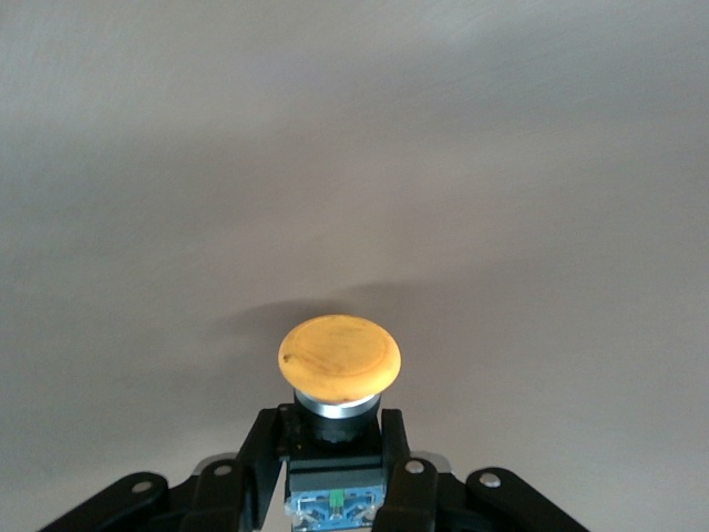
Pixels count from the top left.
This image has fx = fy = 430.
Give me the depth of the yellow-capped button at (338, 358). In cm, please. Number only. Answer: 13.1
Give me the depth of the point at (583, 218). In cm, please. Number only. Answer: 17.5
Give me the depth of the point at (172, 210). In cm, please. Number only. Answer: 15.3
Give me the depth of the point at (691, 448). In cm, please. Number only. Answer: 24.5
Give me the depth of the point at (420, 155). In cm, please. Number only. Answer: 15.6
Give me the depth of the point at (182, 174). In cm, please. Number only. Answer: 14.8
